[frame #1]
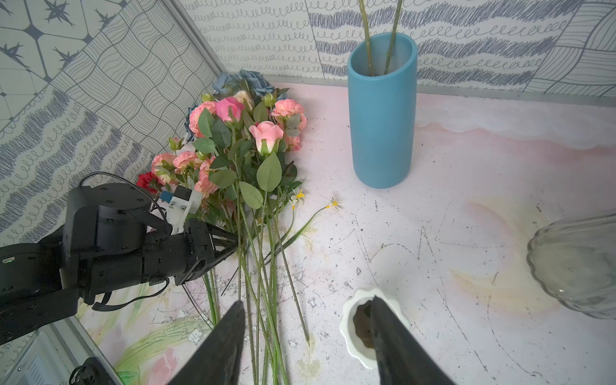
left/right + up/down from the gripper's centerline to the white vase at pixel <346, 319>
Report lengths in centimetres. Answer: 3.2 cm right; 7.7 cm down
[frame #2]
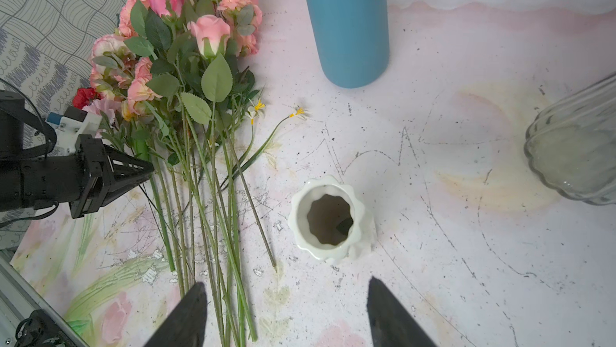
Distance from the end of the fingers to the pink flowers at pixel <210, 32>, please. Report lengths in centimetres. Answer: 36.8 cm
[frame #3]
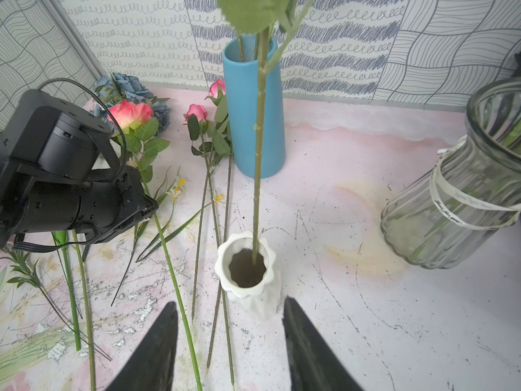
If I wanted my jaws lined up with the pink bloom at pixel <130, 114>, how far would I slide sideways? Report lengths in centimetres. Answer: 15.3 cm left
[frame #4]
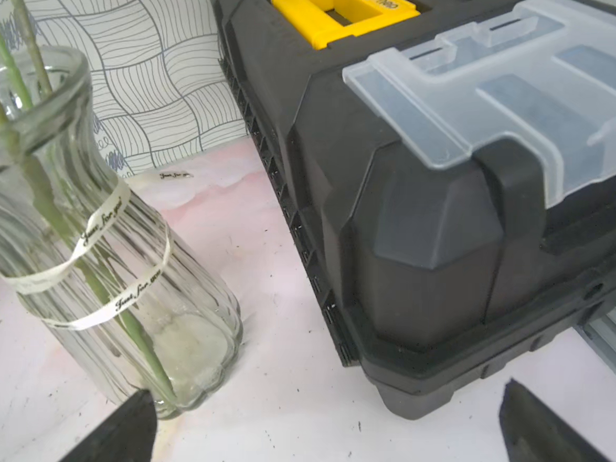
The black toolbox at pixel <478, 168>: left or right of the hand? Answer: right
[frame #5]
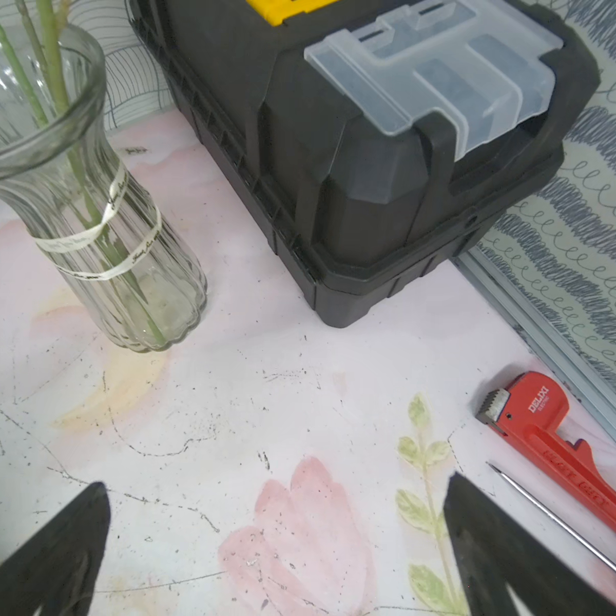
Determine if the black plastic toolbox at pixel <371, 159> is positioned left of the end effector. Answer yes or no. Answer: no
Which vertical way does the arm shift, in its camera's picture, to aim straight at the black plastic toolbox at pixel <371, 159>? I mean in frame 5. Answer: up
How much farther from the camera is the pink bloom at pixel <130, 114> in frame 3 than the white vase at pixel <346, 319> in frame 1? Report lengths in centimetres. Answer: 18.1 cm
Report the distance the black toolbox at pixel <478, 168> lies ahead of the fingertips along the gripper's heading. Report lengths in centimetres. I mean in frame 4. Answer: 4.8 cm
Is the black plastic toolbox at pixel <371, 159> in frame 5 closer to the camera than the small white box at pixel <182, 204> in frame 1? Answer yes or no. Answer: yes
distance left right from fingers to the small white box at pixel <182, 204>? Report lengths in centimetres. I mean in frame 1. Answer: 20.8 cm left
